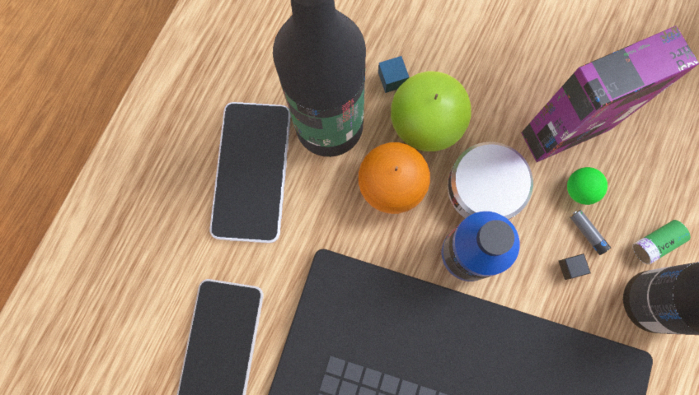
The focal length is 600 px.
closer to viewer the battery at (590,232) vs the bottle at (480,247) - the bottle
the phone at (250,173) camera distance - 652 mm
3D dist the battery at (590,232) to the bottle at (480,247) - 176 mm
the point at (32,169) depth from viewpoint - 1339 mm
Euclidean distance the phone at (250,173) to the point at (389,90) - 179 mm
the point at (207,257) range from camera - 642 mm
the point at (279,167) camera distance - 653 mm
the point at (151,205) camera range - 654 mm
